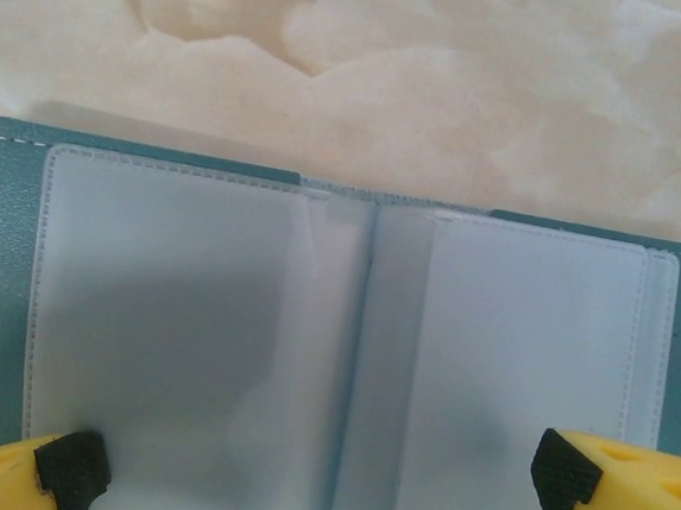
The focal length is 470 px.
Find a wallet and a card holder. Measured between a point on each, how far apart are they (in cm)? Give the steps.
Wallet: at (315, 367), depth ≈ 9.9 cm
Card holder: at (194, 315), depth ≈ 9.3 cm
Difference in the image plane ≈ 2.7 cm
Depth difference = 9.9 - 9.3 = 0.6 cm
Total distance = √(difference in the image plane² + depth difference²) = √(2.7² + 0.6²) = 2.8 cm
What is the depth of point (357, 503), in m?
0.100
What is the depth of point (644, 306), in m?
0.107
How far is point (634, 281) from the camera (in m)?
0.106
